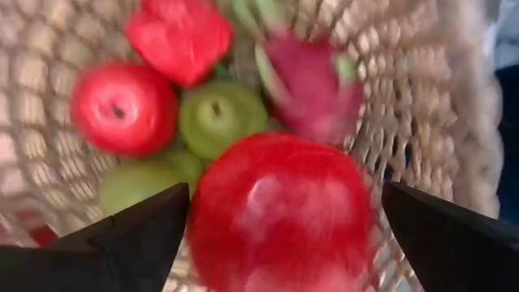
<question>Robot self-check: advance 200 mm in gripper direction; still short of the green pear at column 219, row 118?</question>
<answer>no</answer>
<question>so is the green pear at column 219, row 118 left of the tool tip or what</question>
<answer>yes</answer>
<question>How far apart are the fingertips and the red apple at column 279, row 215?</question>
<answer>~2.2 cm</answer>
